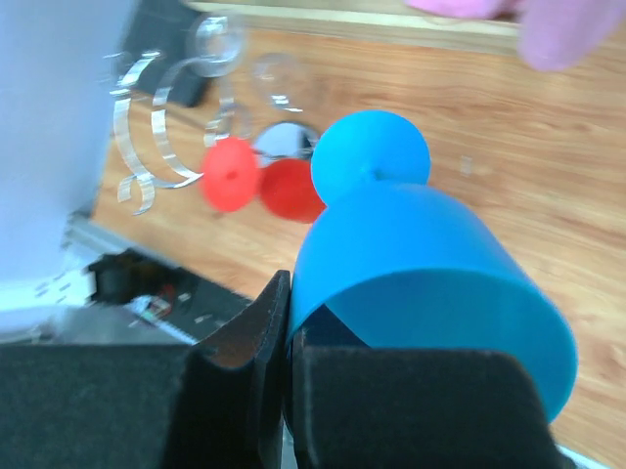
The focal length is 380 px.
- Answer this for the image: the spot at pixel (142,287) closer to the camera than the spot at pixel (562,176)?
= no
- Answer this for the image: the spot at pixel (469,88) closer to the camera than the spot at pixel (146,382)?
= no
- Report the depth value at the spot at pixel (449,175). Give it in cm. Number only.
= 51.4
